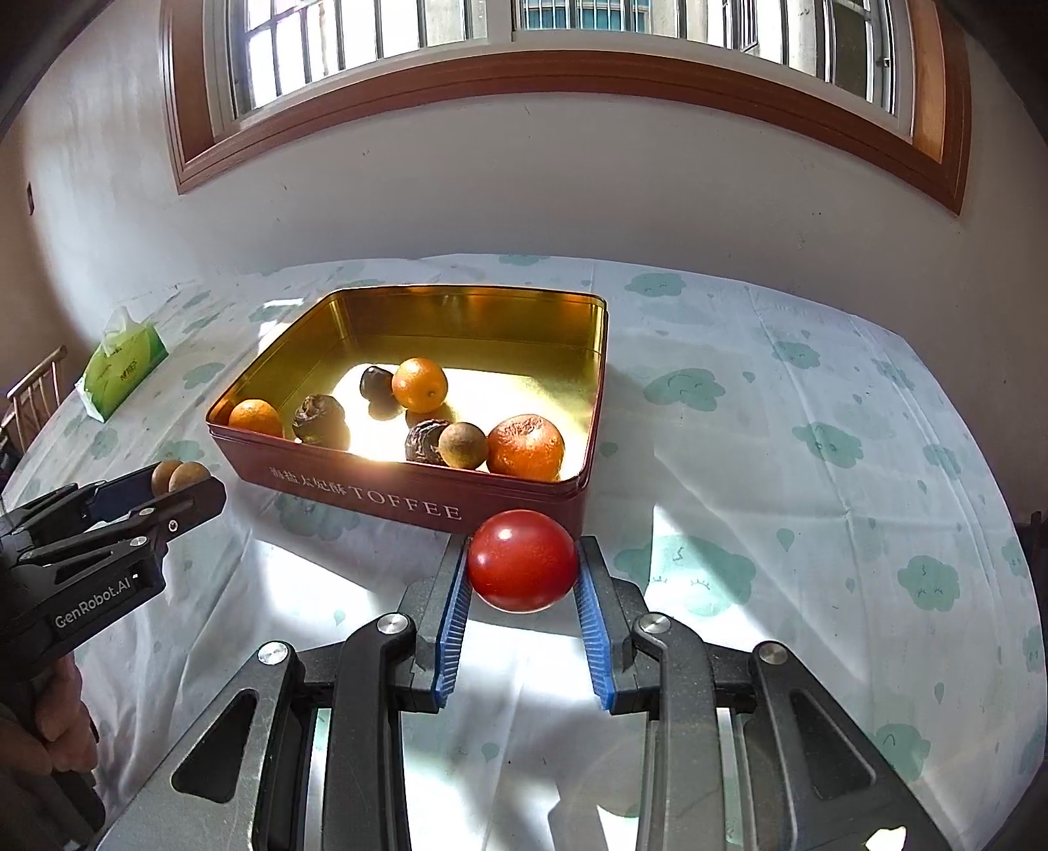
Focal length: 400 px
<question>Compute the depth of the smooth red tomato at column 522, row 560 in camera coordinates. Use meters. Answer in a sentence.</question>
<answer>The camera is separated from the smooth red tomato at column 522, row 560 by 0.101m.</answer>
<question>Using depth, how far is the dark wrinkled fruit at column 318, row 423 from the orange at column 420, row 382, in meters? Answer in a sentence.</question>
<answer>In the real scene, the dark wrinkled fruit at column 318, row 423 and the orange at column 420, row 382 are separated by 0.071m, point to point.</answer>
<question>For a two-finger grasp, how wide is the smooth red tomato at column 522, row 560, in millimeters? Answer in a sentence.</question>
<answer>The true width of the smooth red tomato at column 522, row 560 is 29mm.</answer>
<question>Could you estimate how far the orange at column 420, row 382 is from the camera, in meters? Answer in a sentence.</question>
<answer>The orange at column 420, row 382 is at a depth of 0.242m.</answer>
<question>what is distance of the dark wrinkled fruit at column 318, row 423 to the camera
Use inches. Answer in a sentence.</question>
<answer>The depth of the dark wrinkled fruit at column 318, row 423 is 9.2in.</answer>
